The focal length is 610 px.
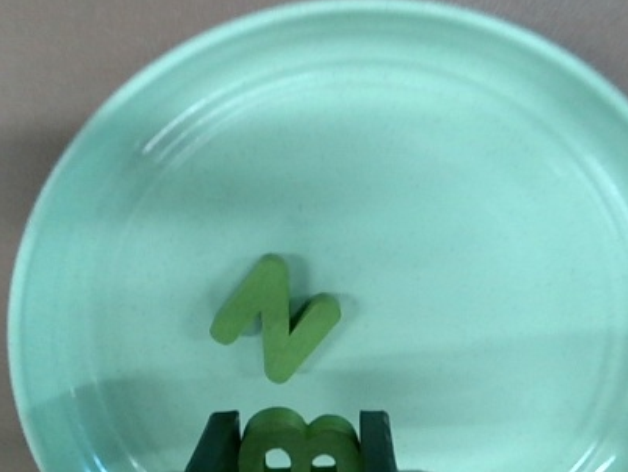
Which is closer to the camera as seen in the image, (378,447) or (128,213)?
(378,447)

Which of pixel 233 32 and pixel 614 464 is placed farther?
pixel 614 464

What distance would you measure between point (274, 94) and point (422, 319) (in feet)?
0.26

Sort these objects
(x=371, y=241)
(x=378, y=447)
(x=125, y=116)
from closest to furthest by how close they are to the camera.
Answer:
(x=378, y=447)
(x=125, y=116)
(x=371, y=241)

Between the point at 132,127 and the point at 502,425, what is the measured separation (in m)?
0.14

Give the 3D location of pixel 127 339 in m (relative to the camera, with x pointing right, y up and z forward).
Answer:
(-0.057, -0.032, 0.188)

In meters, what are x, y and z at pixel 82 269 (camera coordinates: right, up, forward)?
(-0.067, -0.010, 0.178)

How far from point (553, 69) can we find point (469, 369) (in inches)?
3.66

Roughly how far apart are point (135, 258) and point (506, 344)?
0.12 metres

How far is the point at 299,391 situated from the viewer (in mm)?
192

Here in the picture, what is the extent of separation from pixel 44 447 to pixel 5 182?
79mm

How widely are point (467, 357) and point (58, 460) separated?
0.414 feet

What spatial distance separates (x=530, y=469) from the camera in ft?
0.63

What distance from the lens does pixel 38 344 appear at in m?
0.17

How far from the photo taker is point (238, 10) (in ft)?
0.56

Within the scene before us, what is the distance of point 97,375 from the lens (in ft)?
0.61

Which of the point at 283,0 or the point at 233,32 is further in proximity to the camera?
the point at 283,0

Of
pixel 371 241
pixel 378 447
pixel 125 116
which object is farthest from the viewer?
pixel 371 241

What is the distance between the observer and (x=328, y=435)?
14.6cm

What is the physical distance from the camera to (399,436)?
0.19 metres

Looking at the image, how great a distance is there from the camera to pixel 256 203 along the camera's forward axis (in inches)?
7.03

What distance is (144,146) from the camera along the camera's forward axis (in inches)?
6.63

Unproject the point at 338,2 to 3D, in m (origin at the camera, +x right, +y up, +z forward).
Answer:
(0.006, 0.057, 0.146)
